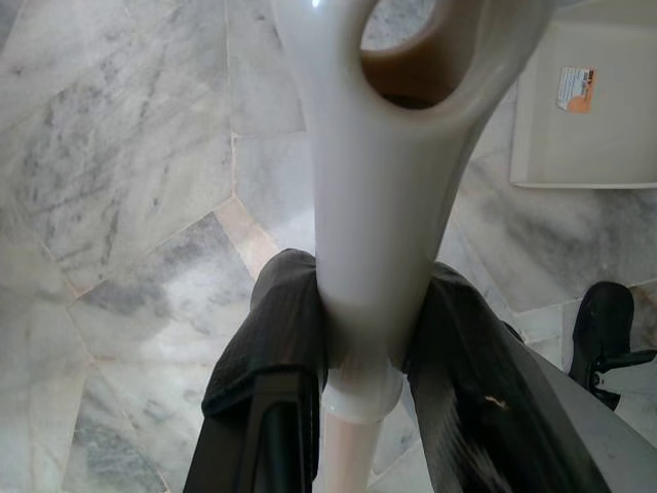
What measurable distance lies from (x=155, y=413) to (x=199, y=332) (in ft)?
0.554

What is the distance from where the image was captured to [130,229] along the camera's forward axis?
2.365 feet

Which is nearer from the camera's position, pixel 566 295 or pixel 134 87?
pixel 566 295

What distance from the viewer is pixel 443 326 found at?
0.228 feet

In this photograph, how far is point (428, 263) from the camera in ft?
0.235

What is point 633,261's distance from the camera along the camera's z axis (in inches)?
24.54

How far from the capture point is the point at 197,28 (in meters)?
0.685

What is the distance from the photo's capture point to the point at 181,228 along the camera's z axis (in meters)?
0.709

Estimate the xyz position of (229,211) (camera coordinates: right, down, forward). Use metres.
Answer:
(-0.170, -0.061, 0.696)

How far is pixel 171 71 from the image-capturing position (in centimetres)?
69.6

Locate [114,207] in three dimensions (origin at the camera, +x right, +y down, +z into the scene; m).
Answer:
(-0.378, -0.070, 0.723)

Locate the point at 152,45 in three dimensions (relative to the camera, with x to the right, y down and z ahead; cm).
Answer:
(-30.2, -34.1, 69.8)

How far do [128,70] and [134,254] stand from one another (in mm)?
314

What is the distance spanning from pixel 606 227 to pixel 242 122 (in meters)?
0.590

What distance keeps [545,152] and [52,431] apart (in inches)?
38.03

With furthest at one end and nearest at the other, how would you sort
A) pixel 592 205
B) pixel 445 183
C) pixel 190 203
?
1. pixel 190 203
2. pixel 592 205
3. pixel 445 183

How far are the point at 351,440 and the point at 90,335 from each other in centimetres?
75.9

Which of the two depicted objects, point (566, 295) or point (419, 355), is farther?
point (566, 295)

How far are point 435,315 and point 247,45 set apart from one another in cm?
70.8

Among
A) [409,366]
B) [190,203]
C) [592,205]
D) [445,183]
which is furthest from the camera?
[190,203]

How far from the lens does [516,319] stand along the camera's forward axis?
2.113 feet

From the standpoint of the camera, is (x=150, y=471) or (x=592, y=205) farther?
(x=150, y=471)

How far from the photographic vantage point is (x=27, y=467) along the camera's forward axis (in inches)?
30.15
